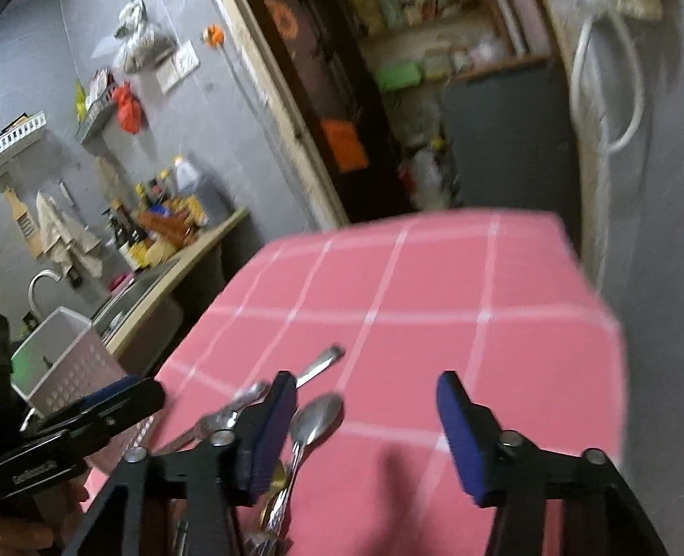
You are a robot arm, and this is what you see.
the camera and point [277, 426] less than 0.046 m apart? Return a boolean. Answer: false
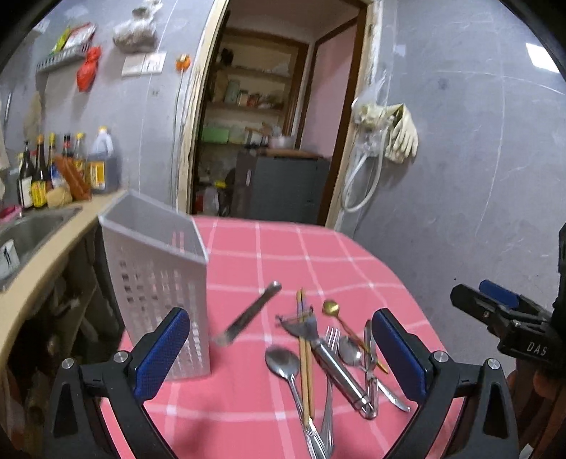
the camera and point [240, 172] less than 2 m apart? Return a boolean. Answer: true
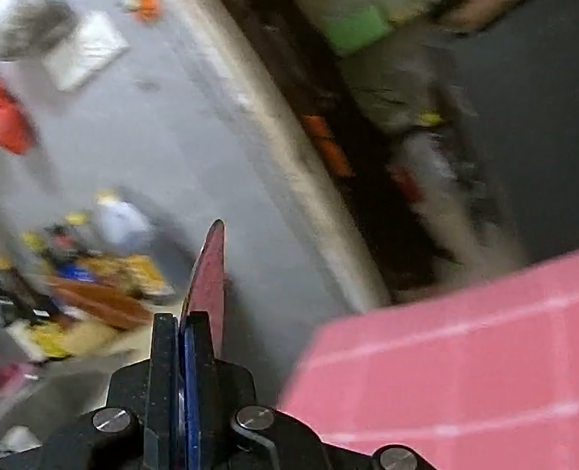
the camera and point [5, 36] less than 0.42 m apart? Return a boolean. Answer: false
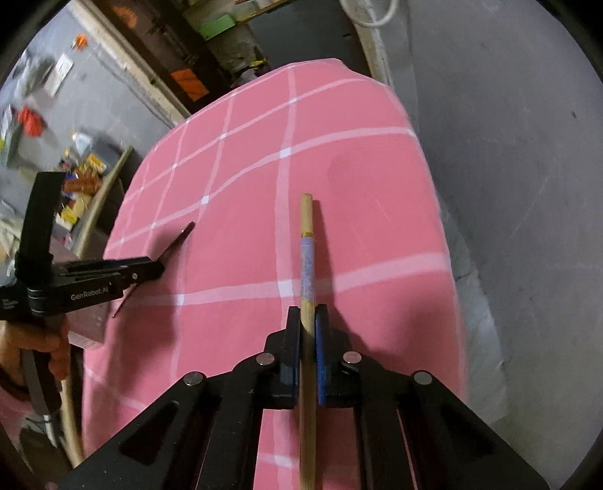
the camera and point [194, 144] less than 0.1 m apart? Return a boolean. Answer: false
